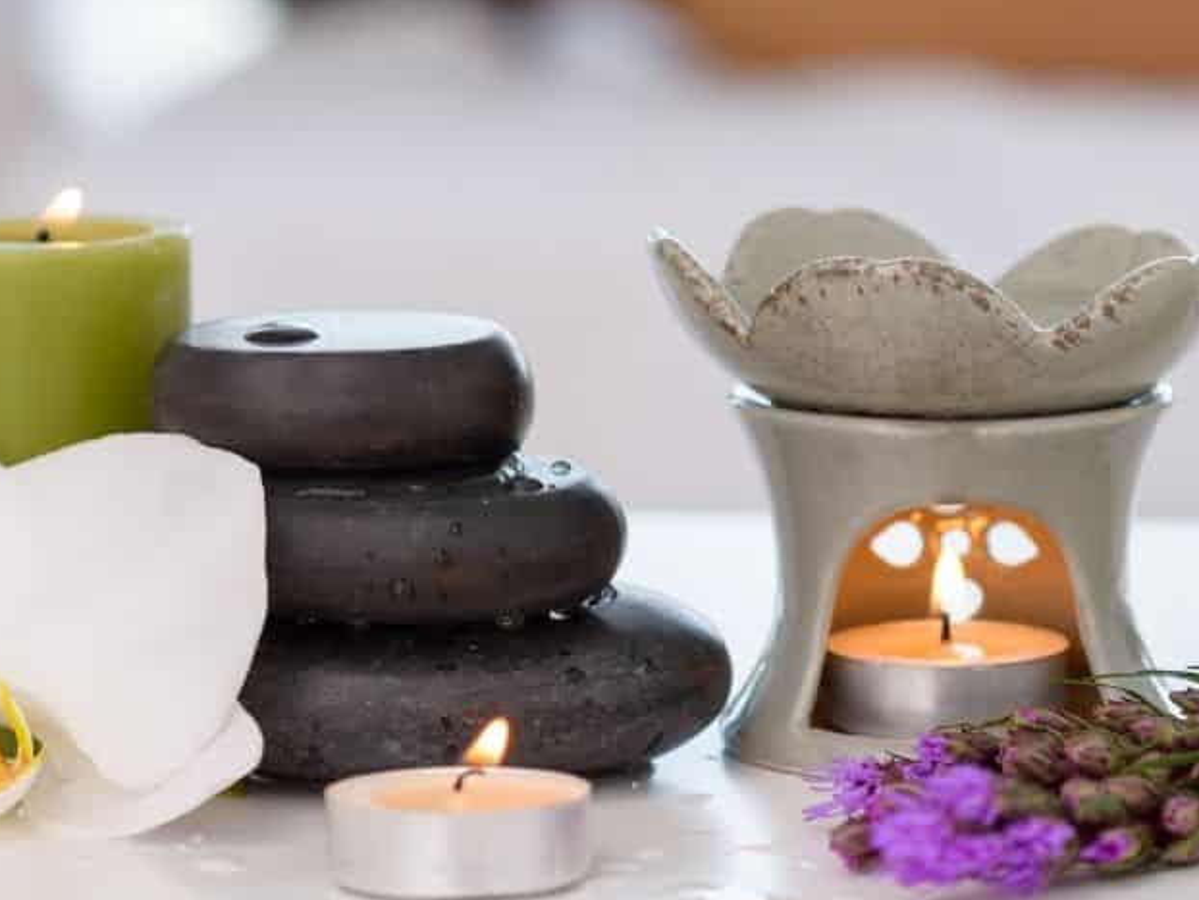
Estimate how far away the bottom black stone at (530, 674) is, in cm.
104.1
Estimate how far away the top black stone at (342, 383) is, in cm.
104.7
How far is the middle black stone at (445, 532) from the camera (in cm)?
104.0
